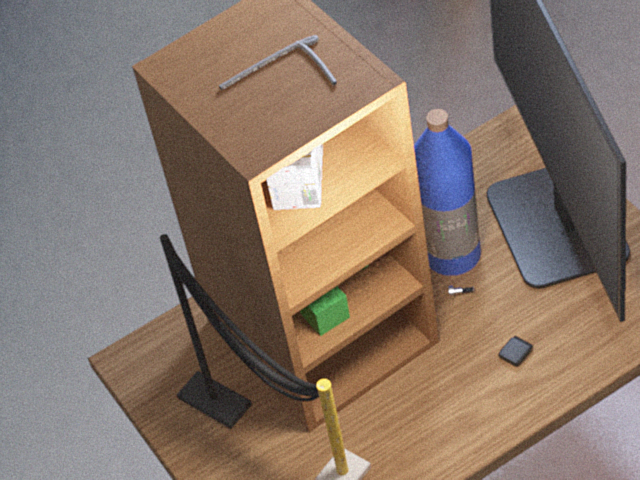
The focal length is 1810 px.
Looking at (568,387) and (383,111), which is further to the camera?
(568,387)

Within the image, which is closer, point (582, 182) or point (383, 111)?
point (383, 111)

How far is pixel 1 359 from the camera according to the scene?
3.64 meters

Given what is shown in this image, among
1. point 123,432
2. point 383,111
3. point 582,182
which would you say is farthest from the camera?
point 123,432

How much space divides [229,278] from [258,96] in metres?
0.34

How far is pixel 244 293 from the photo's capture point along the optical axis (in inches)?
98.12

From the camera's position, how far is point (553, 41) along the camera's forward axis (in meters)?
2.45

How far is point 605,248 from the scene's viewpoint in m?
2.50

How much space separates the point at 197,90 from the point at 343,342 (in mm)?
450

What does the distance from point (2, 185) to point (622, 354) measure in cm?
174.4

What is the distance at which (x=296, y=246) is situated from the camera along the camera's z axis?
97.12 inches

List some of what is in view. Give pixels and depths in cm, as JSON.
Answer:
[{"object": "monitor", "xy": [568, 157], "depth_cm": 256.4}]

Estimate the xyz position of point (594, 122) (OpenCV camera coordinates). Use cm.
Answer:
(35.6, -15.3, 235.3)

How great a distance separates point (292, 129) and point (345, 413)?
22.18 inches

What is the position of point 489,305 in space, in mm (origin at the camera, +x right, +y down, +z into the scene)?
(254, 98, 2720)

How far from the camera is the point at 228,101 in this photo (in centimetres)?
227.4

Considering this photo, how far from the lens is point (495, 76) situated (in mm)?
3949

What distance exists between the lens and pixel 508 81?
9.272ft
